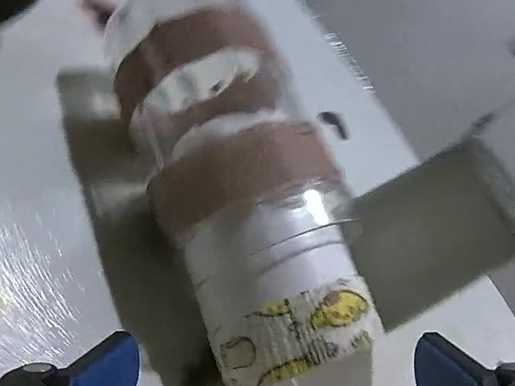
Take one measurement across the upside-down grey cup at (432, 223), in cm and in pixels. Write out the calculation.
Physical size ≈ 6.3 cm
Edges: (403, 172), (468, 286)
Apparent size = √((468 − 403)² + (286 − 172)²) = 131 px
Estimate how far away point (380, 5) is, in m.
1.015
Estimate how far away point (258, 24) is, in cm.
21.6
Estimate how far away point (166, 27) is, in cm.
19.6
